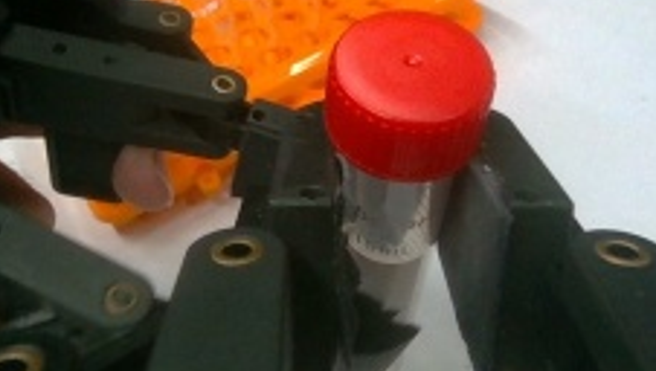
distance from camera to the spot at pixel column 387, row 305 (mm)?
Estimated at 103 mm.
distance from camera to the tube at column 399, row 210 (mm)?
Estimated at 83 mm.
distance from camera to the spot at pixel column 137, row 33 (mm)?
Estimated at 142 mm.
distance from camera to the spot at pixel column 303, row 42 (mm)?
Estimated at 312 mm.
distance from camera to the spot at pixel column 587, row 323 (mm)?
Estimated at 64 mm.
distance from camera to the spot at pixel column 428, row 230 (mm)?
Estimated at 89 mm.
